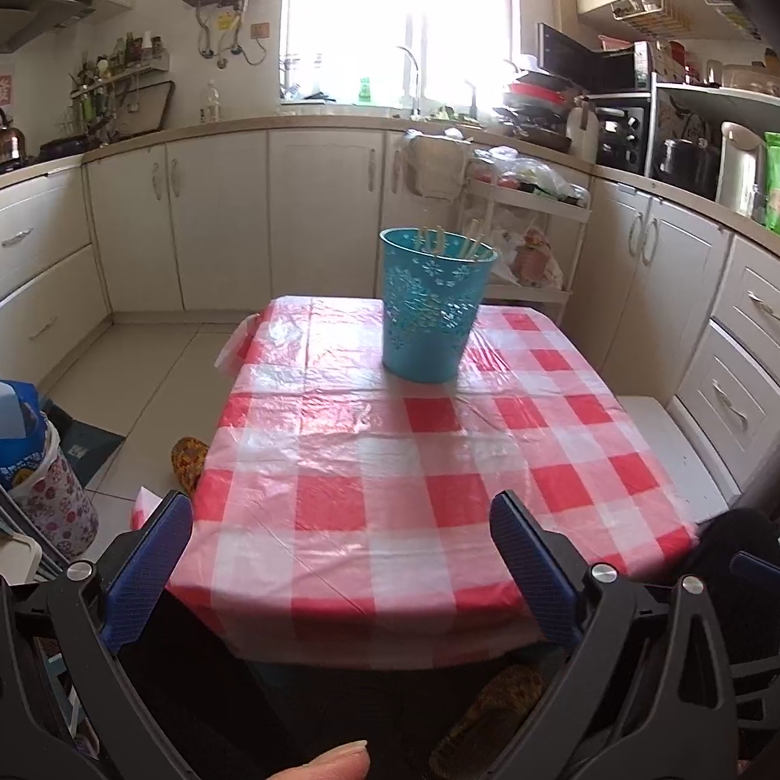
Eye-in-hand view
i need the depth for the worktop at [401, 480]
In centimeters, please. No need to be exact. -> 32 centimeters
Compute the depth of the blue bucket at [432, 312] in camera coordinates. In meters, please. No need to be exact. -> 0.37 meters
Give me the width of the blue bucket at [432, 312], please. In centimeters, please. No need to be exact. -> 11 centimeters
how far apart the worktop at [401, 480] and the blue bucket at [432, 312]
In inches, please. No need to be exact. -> 7 inches
